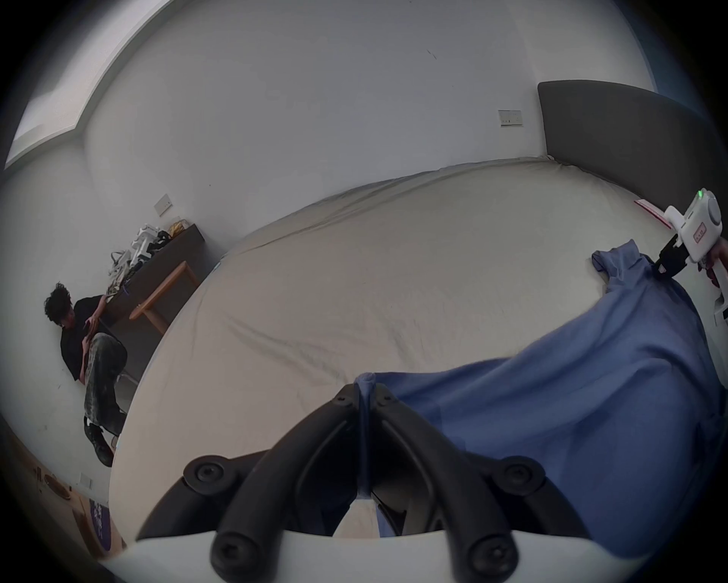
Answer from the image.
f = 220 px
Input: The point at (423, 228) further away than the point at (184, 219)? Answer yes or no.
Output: no
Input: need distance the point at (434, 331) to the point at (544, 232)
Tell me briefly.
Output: I get 14 inches.
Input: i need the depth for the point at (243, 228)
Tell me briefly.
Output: Somewhere near 45 inches.
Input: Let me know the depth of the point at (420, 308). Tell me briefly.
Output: I'd say 13 inches.
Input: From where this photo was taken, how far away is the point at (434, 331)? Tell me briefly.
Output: The depth is 11 inches.
